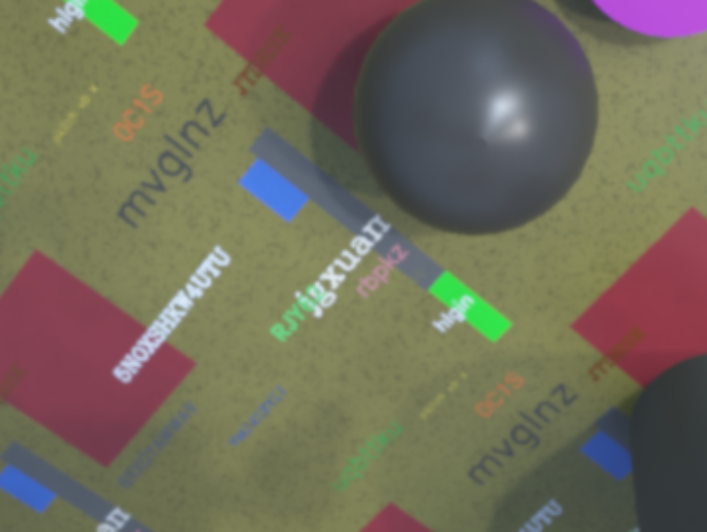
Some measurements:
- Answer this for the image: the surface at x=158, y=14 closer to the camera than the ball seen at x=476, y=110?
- No.
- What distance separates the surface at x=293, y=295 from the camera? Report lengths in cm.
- Around 31.7 centimetres.
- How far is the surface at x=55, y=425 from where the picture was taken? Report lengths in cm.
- Around 34.5 centimetres.
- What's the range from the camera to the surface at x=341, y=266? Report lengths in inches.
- Around 12.3 inches.
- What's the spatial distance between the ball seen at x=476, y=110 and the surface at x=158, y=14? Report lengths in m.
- Around 0.115 metres.
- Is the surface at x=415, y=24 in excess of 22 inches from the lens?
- No.
